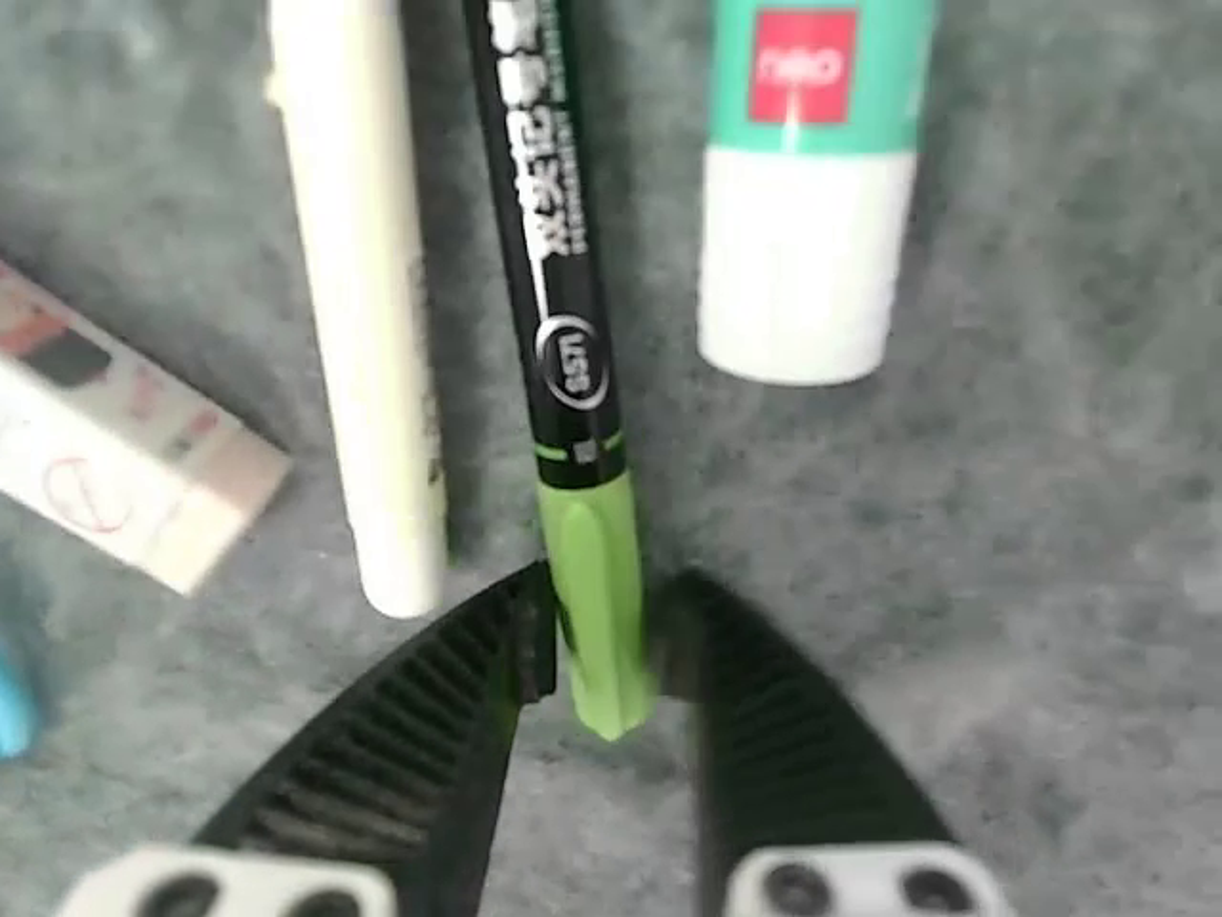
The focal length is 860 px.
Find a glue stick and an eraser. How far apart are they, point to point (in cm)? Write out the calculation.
Glue stick: at (812, 174), depth ~ 7.8 cm
Eraser: at (115, 447), depth ~ 9.4 cm
Gap in the image plane ~ 7.7 cm
Depth gap = 9.4 - 7.8 = 1.6 cm
Straight-line distance = sqrt(gap in the image plane**2 + depth gap**2) = sqrt(7.7**2 + 1.6**2) = 7.9 cm
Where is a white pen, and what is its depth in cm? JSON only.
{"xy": [361, 308], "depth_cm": 9.2}
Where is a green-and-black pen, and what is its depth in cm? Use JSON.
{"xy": [554, 327], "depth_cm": 9.4}
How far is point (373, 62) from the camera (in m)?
0.080
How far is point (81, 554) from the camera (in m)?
0.118
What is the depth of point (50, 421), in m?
0.093
